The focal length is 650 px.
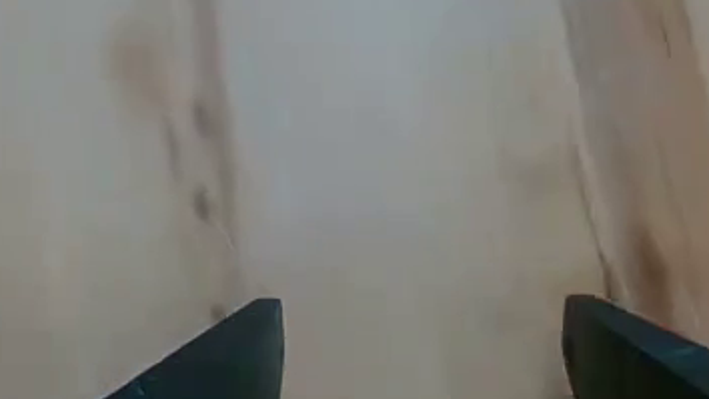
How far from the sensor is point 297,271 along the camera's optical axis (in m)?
0.152

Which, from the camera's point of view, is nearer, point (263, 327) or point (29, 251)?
point (263, 327)

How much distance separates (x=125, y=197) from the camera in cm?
15.6

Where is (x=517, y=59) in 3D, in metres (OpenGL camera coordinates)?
(0.039, 0.033, -0.154)

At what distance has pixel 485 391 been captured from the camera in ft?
0.484

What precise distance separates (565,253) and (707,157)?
0.041m

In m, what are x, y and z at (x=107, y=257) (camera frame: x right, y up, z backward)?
(-0.059, -0.014, -0.154)

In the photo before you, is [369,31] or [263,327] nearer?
[263,327]

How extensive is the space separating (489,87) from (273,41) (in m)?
0.053

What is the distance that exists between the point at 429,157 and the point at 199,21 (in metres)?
0.065

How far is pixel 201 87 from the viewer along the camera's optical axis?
0.157m

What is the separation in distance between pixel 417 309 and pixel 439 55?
0.199ft

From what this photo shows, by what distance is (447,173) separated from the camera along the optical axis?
15.3cm

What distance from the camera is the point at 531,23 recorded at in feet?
0.508

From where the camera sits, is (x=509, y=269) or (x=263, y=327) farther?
(x=509, y=269)

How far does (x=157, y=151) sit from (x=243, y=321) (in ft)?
0.248

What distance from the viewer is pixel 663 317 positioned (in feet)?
0.483

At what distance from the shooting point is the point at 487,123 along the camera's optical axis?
15.3 centimetres

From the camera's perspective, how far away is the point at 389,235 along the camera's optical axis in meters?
0.152

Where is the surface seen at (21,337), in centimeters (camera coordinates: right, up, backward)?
(-7.9, -3.3, -15.4)

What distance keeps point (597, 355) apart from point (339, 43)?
97 mm
